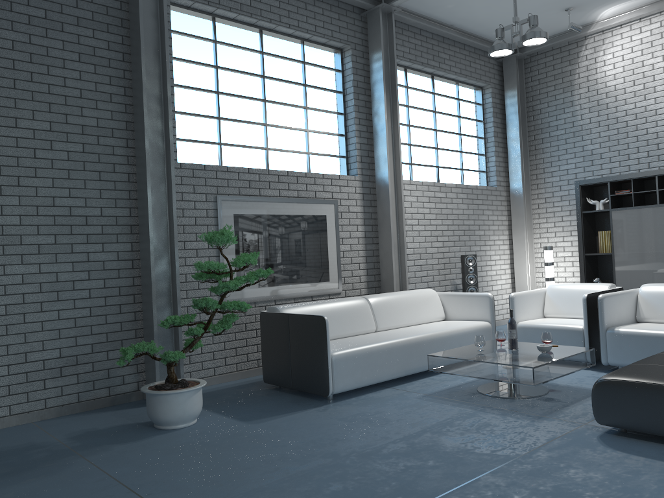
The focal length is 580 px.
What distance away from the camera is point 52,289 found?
4345mm

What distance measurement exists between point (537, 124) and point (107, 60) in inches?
240

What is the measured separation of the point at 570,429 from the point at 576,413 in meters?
0.37

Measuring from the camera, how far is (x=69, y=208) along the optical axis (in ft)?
14.6

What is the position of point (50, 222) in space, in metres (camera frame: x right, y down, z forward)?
(-2.13, -0.20, 4.36)

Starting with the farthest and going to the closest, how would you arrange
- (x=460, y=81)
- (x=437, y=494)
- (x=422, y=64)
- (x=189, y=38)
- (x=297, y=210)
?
(x=460, y=81) → (x=422, y=64) → (x=297, y=210) → (x=189, y=38) → (x=437, y=494)

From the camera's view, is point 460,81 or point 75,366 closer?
point 75,366

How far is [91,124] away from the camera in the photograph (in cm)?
459

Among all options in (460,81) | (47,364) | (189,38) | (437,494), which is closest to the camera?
(437,494)

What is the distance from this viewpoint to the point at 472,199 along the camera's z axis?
795cm

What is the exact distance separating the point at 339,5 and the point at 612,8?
347cm

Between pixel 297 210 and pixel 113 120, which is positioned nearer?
pixel 113 120

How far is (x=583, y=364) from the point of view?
426cm

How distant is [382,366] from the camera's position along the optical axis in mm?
4664

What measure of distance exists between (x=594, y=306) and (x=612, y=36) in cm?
432

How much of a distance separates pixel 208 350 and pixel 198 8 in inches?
126

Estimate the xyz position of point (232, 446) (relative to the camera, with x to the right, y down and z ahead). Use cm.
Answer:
(-59, 117, 342)

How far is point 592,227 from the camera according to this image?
7511mm

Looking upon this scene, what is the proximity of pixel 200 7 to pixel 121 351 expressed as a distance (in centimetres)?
332

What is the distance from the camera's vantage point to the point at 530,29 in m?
5.67

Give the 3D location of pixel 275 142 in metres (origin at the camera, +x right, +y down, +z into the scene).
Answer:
(-0.59, -1.12, 6.03)

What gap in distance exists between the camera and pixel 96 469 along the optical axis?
314 cm

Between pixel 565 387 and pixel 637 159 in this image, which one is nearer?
pixel 565 387
